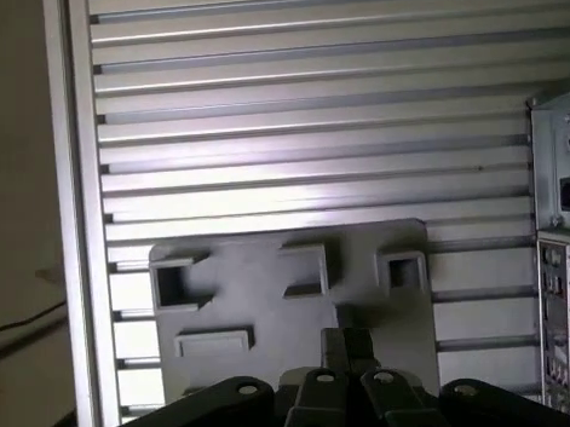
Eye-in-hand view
Prompt: Find the depth of pixel (184, 149).
(a) 38.2cm
(b) 18.0cm
Response: (a) 38.2cm

Prompt: Find the depth of pixel (468, 39).
(a) 87.4cm
(b) 136.8cm
(c) 55.8cm
(d) 35.7cm
Response: (d) 35.7cm

Prompt: Find the depth of pixel (245, 250).
(a) 37.5cm
(b) 20.0cm
(c) 10.6cm
Response: (a) 37.5cm

Prompt: Find the depth of pixel (508, 385).
(a) 24.0cm
(b) 36.5cm
Response: (b) 36.5cm

Prompt: Find the depth of pixel (449, 122).
(a) 22.5cm
(b) 58.1cm
(c) 14.0cm
(d) 36.1cm
Response: (d) 36.1cm

Prompt: Find the depth of pixel (274, 365).
(a) 54.0cm
(b) 25.9cm
(c) 37.4cm
Response: (c) 37.4cm

Prompt: Looking at this photo, what's the depth of pixel (195, 403)?
(a) 3.1cm
(b) 10.8cm
(c) 4.7cm
(d) 7.1cm
Response: (b) 10.8cm

Prompt: distance from pixel (449, 122) to pixel (245, 250)?
(a) 67.7cm
(b) 9.7cm
(c) 35.5cm
(d) 18.6cm
Response: (d) 18.6cm

